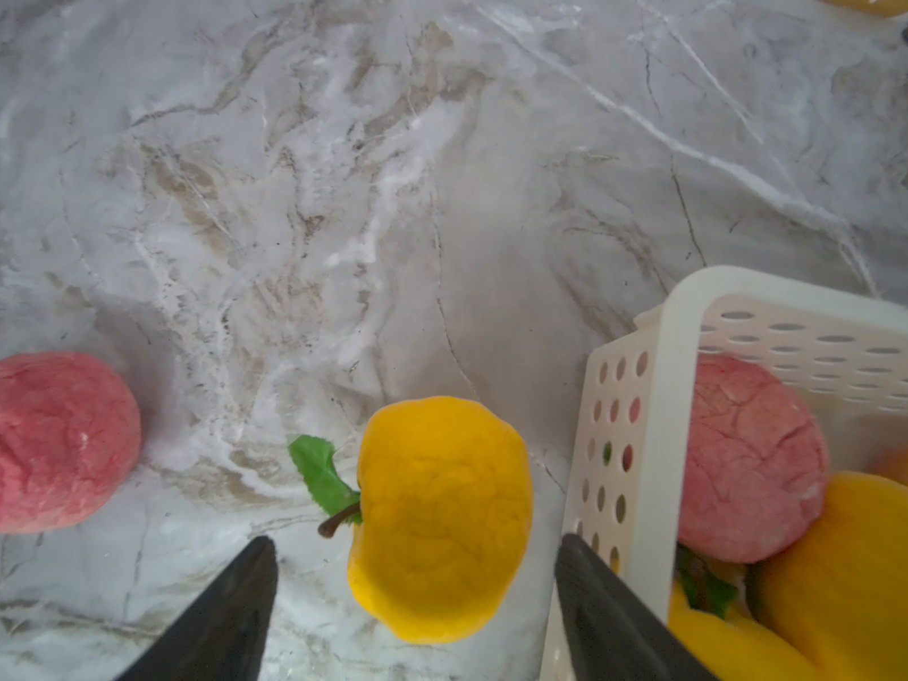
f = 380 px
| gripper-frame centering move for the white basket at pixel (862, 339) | 12.9 cm to the right; 3.8 cm up |
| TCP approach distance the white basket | 3.8 cm |
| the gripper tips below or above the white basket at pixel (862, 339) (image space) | below |
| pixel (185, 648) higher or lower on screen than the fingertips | lower |
